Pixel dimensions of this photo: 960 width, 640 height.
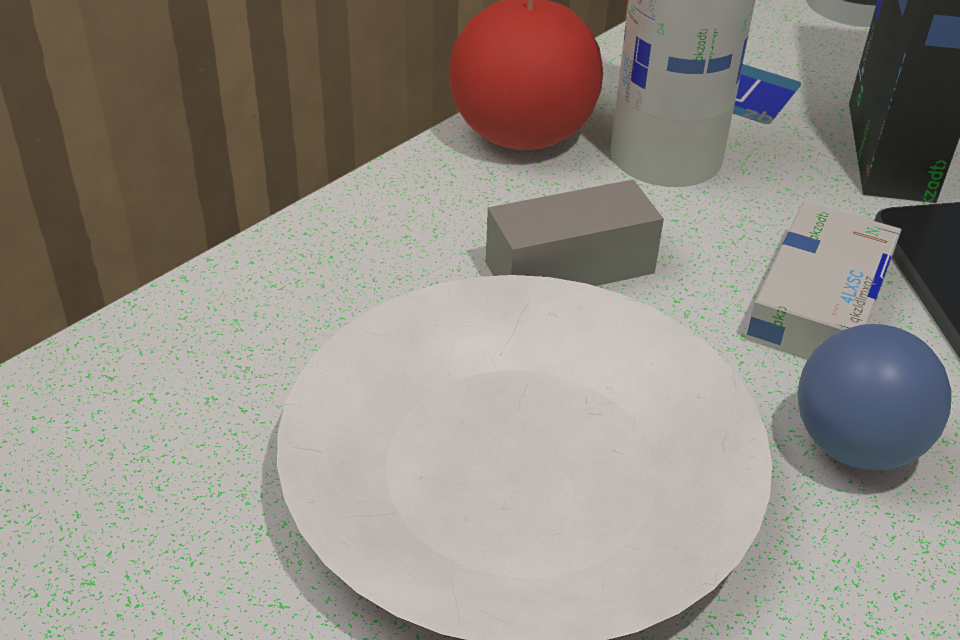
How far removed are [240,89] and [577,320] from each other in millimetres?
599

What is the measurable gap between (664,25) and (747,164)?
0.108 m

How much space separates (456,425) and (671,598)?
11.9cm

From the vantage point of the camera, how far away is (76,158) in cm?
91.6

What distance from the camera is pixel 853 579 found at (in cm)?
42.5

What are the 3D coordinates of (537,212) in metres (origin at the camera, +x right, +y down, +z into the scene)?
(0.026, -0.049, 0.531)

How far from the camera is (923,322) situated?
20.90 inches

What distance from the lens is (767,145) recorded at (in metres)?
0.635

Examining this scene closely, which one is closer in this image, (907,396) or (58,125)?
(907,396)

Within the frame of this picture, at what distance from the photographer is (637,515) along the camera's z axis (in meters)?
0.439

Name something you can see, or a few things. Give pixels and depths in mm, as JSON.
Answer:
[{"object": "block", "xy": [576, 235], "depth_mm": 519}, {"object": "box", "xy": [821, 279], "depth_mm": 515}]

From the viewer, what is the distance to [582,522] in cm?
43.6

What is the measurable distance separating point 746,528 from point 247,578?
0.179m

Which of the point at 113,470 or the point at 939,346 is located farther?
the point at 939,346

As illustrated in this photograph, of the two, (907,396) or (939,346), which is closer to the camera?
(907,396)

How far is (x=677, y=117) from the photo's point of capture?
0.576 metres

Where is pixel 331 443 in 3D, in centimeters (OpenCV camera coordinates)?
(-5.7, 4.7, 44.9)

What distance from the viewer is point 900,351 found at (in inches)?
17.06
